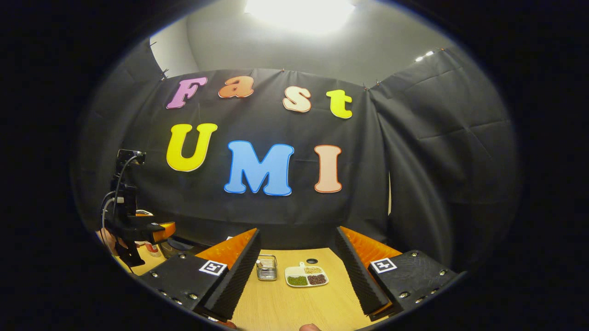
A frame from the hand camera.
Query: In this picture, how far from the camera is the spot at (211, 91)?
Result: 0.703 meters.
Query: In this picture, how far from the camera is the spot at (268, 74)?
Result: 0.784 meters.
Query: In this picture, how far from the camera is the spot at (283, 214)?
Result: 0.667 meters.
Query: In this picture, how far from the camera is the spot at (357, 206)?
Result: 0.719 meters.
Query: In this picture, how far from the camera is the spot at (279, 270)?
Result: 0.454 meters.
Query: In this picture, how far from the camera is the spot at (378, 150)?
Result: 0.754 meters.
